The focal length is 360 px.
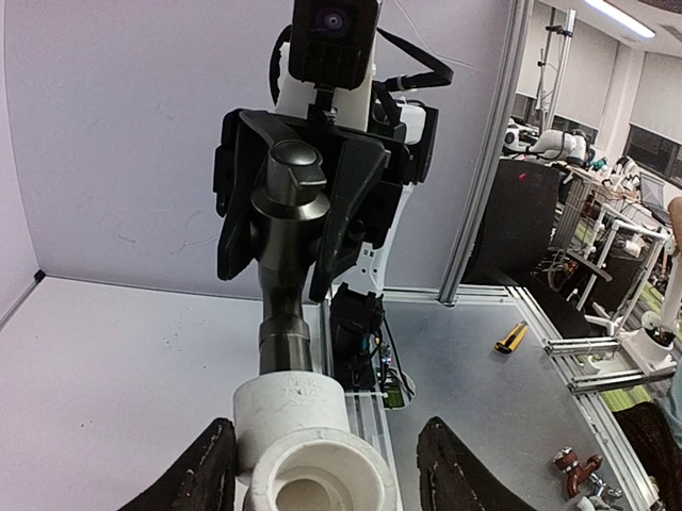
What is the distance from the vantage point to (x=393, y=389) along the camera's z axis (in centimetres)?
59.9

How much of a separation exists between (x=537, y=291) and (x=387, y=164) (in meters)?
1.515

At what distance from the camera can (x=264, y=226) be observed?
0.123m

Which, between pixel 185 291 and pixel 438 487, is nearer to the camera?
pixel 438 487

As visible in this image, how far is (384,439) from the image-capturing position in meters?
0.507

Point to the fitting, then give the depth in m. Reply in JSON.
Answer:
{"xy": [293, 421], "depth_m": 0.091}

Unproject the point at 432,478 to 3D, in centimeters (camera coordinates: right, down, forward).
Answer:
(2.6, 6.0, 7.9)

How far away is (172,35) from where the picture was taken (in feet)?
1.756

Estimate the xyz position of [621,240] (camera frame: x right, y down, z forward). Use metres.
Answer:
(2.039, -0.066, 1.995)

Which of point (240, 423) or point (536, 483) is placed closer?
point (240, 423)

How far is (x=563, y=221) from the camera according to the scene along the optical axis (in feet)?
8.266

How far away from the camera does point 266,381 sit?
10.1 centimetres

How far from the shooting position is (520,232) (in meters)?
1.381

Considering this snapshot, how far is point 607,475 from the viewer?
0.428 meters

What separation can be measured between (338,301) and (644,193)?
96.37 inches

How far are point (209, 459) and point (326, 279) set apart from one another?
0.069 metres

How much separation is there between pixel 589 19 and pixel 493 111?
469.3cm

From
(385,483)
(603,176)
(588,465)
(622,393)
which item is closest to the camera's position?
(385,483)
